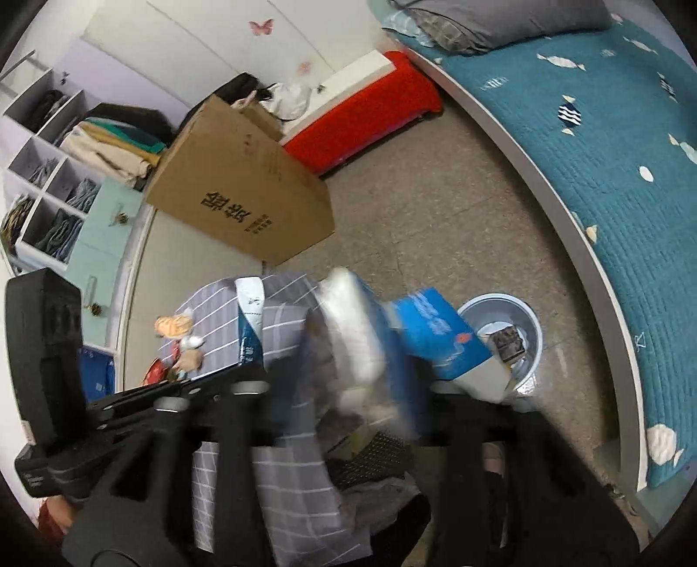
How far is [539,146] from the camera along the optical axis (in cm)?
45.2

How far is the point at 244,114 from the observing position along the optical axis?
1.041 metres

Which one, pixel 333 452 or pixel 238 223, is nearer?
pixel 333 452

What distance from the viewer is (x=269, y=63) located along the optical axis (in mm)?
1089

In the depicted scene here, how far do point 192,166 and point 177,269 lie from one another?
0.438m

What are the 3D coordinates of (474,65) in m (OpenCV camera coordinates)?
(0.411, -0.671, 0.627)

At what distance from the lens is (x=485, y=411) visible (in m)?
0.064

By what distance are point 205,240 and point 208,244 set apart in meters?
0.024

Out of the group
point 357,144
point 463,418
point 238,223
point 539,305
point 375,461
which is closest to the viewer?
point 463,418

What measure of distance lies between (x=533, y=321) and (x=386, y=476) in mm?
517

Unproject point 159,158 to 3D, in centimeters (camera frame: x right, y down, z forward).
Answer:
(-90.4, -52.1, 96.1)

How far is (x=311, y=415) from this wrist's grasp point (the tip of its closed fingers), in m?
0.160

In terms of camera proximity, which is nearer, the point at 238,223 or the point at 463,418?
the point at 463,418

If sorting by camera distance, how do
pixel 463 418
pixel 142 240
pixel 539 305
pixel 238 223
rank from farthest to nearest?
1. pixel 238 223
2. pixel 142 240
3. pixel 539 305
4. pixel 463 418

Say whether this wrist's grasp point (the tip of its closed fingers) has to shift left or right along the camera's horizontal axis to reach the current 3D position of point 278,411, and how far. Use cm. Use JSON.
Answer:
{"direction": "left", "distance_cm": 2.2}

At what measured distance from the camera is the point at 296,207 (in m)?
1.156

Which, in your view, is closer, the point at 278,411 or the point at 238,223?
the point at 278,411

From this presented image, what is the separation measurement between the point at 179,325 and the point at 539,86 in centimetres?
105.3

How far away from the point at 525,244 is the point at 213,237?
1.352 metres

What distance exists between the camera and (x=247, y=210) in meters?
1.092

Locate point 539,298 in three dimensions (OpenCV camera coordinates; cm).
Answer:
(61.2, 9.6, 71.0)

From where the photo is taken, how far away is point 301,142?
1.215 metres

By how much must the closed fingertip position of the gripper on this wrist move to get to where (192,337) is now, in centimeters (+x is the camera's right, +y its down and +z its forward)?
(-27.2, 8.1, 26.5)

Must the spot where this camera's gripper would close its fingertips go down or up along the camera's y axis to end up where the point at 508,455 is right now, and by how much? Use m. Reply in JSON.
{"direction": "down", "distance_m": 0.016}

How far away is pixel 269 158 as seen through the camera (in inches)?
41.25

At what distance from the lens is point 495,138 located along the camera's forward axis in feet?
2.152

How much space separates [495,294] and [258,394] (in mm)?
627
